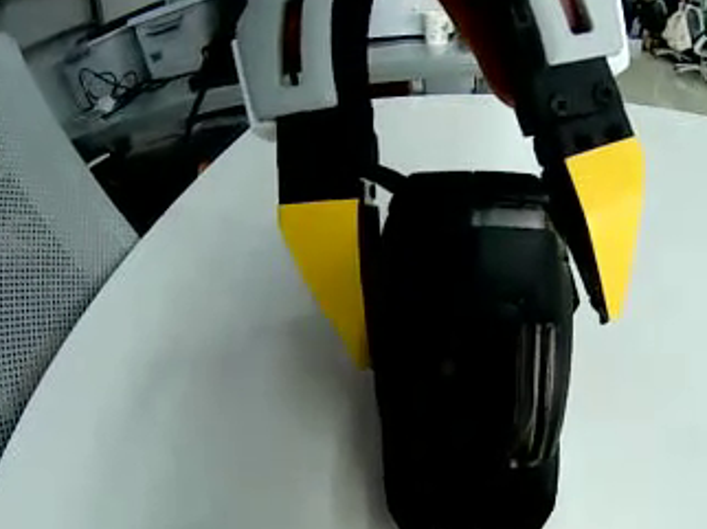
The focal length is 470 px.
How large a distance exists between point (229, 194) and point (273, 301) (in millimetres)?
145

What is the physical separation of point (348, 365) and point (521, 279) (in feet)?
0.340

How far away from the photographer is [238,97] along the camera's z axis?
1.016m

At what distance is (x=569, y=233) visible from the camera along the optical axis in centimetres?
11.1

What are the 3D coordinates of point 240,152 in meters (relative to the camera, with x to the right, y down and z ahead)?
(-0.107, -0.104, 0.415)

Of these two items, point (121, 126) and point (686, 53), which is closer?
point (121, 126)

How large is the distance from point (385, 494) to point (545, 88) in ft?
0.412

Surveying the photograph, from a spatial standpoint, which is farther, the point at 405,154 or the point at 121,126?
the point at 121,126

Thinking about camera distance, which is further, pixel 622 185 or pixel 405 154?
pixel 405 154

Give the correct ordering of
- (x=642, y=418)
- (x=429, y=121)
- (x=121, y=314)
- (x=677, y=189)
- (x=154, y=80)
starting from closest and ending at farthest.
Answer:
(x=642, y=418) → (x=121, y=314) → (x=677, y=189) → (x=429, y=121) → (x=154, y=80)

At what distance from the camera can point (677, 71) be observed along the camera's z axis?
150.84 inches

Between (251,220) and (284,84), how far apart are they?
0.191 metres

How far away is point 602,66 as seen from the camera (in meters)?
0.097

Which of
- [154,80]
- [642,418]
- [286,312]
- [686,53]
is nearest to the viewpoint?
[642,418]

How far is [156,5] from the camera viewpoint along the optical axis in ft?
4.518

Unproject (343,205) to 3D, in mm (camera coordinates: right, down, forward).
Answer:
(-3, -15, 117)

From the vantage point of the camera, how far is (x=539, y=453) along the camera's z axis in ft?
0.301

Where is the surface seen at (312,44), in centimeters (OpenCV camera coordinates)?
(-1.2, -5.5, 10.7)

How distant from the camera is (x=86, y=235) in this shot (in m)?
0.289

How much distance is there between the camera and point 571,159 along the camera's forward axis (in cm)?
10.2

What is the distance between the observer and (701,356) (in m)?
0.151

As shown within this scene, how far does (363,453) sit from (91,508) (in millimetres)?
113

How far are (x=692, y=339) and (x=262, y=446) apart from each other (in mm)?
183
